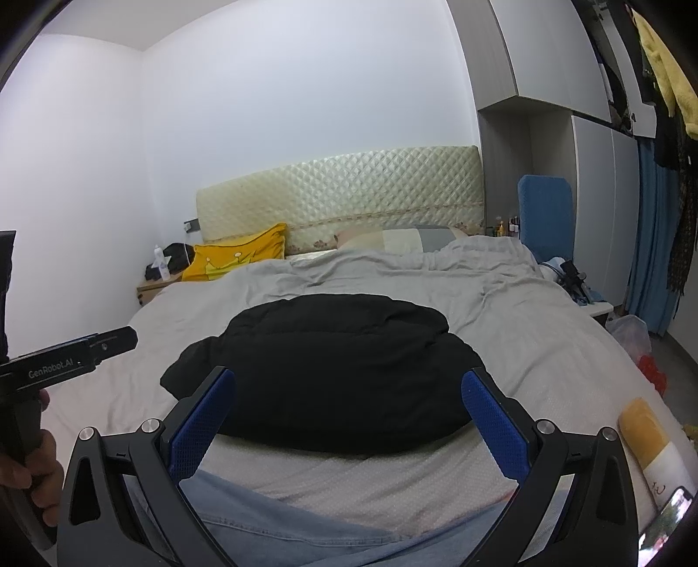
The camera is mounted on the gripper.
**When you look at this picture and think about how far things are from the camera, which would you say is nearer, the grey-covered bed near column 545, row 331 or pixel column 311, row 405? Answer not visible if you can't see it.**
Pixel column 311, row 405.

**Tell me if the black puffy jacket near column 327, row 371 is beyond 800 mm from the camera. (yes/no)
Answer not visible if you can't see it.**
No.

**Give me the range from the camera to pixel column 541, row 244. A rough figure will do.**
About 1016 mm.

